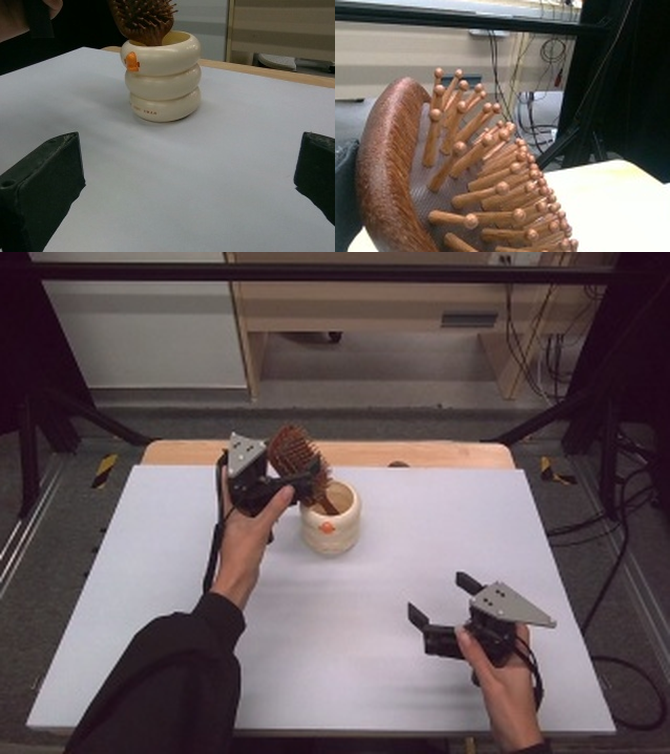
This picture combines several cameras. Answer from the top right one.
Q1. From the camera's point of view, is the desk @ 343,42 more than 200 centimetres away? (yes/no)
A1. No.

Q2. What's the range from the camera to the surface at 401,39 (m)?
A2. Around 1.263 metres.

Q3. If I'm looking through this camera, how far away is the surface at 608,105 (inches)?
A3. Around 57.7 inches.

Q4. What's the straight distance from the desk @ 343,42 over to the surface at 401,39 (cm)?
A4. Around 20.1 centimetres.

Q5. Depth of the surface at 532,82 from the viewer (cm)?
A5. Around 165.9 centimetres.

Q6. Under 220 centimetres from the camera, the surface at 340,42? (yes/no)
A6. Yes.

